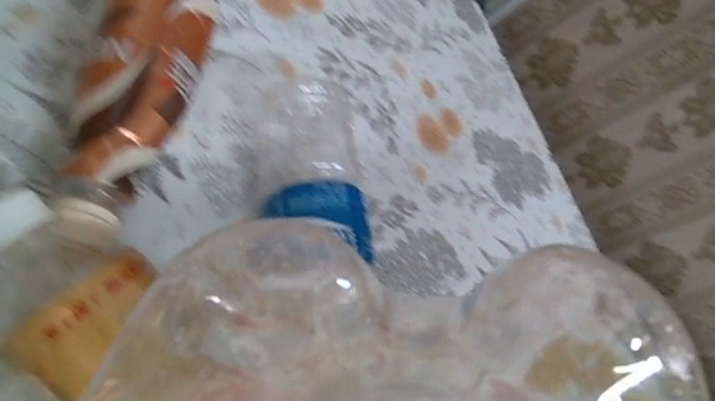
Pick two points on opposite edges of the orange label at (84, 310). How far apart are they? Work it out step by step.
Actual span: about 5.7 cm
Opposite edges: (37, 375), (129, 250)
Span in pixels = sqrt((129 - 37)^2 + (375 - 250)^2) = 155 px
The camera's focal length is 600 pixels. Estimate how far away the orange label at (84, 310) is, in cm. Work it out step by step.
Distance = focal length * actual span / span in pixels = 600 * 5.7 / 155 = 22.1 cm
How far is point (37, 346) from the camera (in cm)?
21.8
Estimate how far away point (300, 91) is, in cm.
44.7
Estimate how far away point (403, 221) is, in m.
0.465
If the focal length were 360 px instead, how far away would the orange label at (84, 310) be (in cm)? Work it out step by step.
Distance = focal length * actual span / span in pixels = 360 * 5.7 / 155 = 13.2 cm
